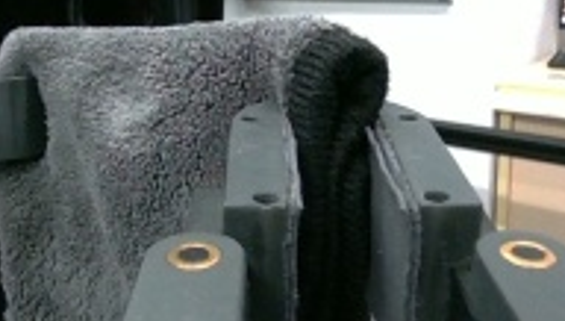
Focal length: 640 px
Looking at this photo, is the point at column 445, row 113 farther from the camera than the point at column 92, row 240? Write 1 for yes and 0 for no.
1

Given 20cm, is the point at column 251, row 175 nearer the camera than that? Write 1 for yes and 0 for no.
1

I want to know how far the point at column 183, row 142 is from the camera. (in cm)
Looks like 13.2cm.

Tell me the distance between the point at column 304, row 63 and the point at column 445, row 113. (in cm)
Around 146.6cm.

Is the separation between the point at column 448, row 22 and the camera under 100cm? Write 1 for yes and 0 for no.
0

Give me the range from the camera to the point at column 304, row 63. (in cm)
Estimated at 9.5cm.

